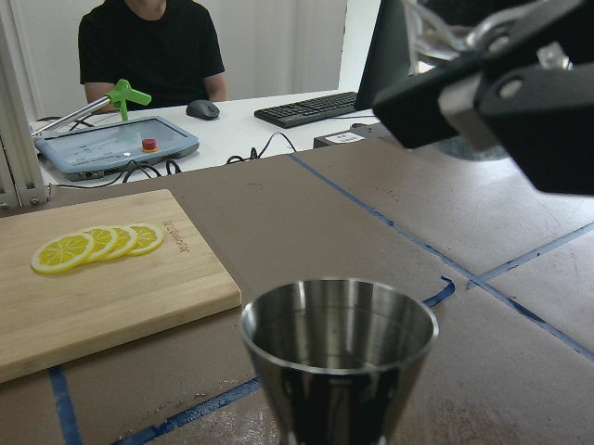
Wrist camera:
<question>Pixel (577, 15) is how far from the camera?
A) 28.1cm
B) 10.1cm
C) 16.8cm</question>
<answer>B) 10.1cm</answer>
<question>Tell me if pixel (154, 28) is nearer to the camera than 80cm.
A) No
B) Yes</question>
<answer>A) No</answer>
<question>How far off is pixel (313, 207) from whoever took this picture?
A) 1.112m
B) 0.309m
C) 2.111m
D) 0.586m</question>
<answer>D) 0.586m</answer>
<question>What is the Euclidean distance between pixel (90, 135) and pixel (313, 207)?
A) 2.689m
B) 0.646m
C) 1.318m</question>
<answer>B) 0.646m</answer>
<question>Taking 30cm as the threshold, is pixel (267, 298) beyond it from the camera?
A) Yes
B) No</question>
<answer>B) No</answer>
